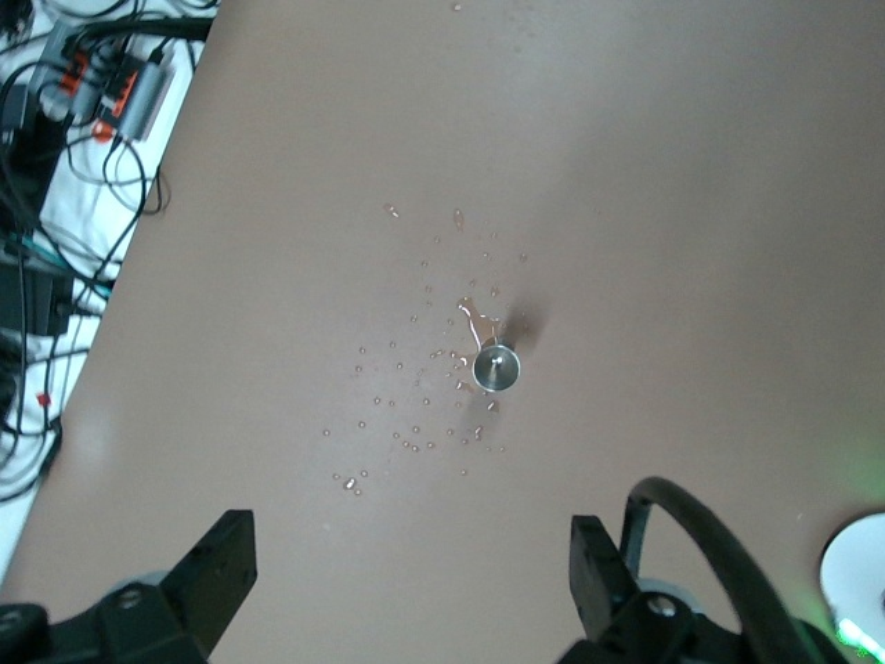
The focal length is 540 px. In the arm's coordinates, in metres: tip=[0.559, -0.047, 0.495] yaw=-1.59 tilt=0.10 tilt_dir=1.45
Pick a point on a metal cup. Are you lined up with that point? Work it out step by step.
Metal cup: pixel (495, 365)
Where the gripper would land: (477, 367)
Error right in the picture ≈ 0.019 m
Error up in the picture ≈ 0.000 m
Picture right, in the arm's axes = (cos(yaw), sin(yaw)) = (cos(-1.59), sin(-1.59)) = (-0.019, -1.000)
Picture up, in the arm's axes = (-sin(yaw), cos(yaw)) = (1.000, -0.019)
Move = error right × picture right + error up × picture up = 0.019 × (-0.019, -1.000) + 0.000 × (1.000, -0.019) = (0.000, -0.019) m
New position = tip + move = (0.559, -0.047) + (0.000, -0.019) = (0.559, -0.066) m
Length of the move = √(0.000² + (-0.019)²) = 0.019 m
Lined up (within 0.02 m)? 0.019 < 0.02, so yes
